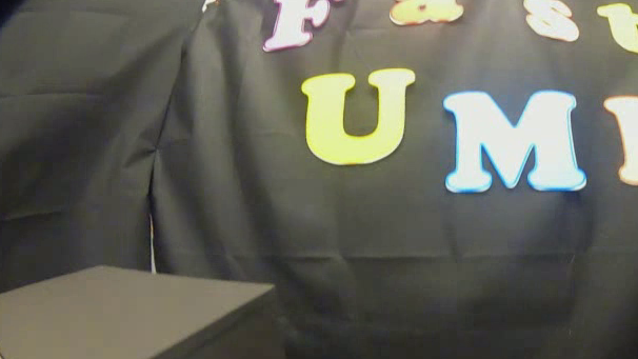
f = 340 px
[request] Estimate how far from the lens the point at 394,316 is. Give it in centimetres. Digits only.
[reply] 81.5
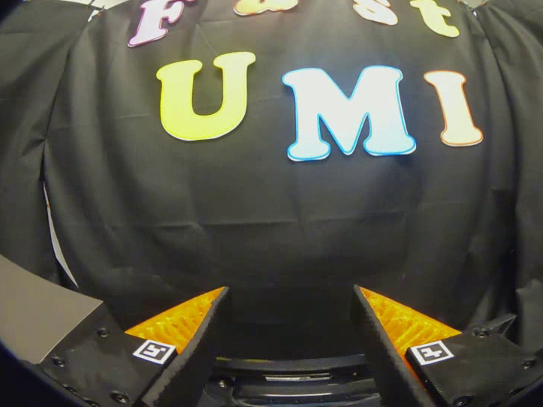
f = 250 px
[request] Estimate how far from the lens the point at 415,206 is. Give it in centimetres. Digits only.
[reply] 61.8
